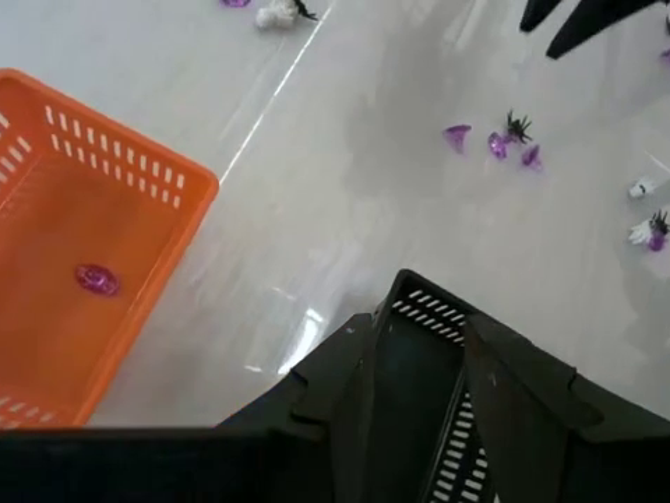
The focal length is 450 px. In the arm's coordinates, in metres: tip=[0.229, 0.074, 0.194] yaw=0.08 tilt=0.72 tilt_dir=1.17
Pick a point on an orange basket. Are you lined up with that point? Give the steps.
Orange basket: pixel (63, 194)
Where the gripper would land if lowered straight down: (278, 365)
Gap right in the picture ≈ -0.131 m
Gap up in the picture ≈ 0.094 m
Picture right, in the arm's axes = (cos(yaw), sin(yaw)) = (cos(0.08), sin(0.08)) = (0.997, 0.080)
Picture up, in the arm's axes = (-sin(yaw), cos(yaw)) = (-0.080, 0.997)
Move = gap right × picture right + gap up × picture up = -0.131 × (0.997, 0.080) + 0.094 × (-0.080, 0.997) = (-0.138, 0.083) m
Target = tip + move = (0.229, 0.074) + (-0.138, 0.083) = (0.091, 0.157) m
Length of the move = √((-0.138)² + 0.083²) = 0.161 m
Lined up (within 0.02 m)? 0.161 ≥ 0.02, so no
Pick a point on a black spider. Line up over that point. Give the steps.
Black spider: pixel (517, 125)
Where the gripper would land if lowered straight down: (278, 365)
Gap right in the picture ≈ 0.207 m
Gap up in the picture ≈ 0.220 m
Picture right, in the arm's axes = (cos(yaw), sin(yaw)) = (cos(0.08), sin(0.08)) = (0.997, 0.080)
Picture up, in the arm's axes = (-sin(yaw), cos(yaw)) = (-0.080, 0.997)
Move = gap right × picture right + gap up × picture up = 0.207 × (0.997, 0.080) + 0.220 × (-0.080, 0.997) = (0.189, 0.236) m
Target = tip + move = (0.229, 0.074) + (0.189, 0.236) = (0.418, 0.310) m
Length of the move = √(0.189² + 0.236²) = 0.302 m
Lined up to begin with (within 0.02 m)? 0.302 ≥ 0.02, so no
